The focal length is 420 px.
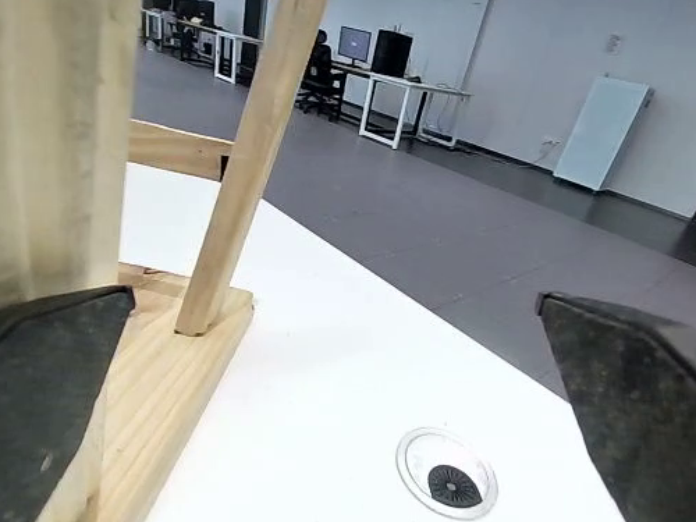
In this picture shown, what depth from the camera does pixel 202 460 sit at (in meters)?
0.209

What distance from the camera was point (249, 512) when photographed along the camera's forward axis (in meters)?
0.191

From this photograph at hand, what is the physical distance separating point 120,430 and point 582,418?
0.552ft

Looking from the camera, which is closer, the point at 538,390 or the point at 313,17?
the point at 313,17

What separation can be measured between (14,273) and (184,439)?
12.4cm

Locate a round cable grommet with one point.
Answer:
(450, 483)

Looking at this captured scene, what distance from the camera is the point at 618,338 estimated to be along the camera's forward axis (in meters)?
0.070

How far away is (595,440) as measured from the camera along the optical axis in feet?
0.248

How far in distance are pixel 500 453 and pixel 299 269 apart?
23.1 cm

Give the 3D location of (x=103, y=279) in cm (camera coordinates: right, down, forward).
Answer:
(-5.6, 0.4, 9.6)

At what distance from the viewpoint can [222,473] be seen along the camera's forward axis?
20.5 cm

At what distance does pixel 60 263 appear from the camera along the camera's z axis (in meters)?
0.085

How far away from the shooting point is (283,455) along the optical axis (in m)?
0.222

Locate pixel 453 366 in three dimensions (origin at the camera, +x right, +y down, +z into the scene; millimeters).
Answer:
(81, 82, 324)

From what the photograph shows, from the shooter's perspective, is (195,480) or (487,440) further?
(487,440)

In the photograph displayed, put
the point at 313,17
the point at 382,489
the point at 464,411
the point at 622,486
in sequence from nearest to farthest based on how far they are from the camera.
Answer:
the point at 622,486 < the point at 313,17 < the point at 382,489 < the point at 464,411

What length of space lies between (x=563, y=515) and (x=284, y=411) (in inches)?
6.42

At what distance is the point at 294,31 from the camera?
156 millimetres
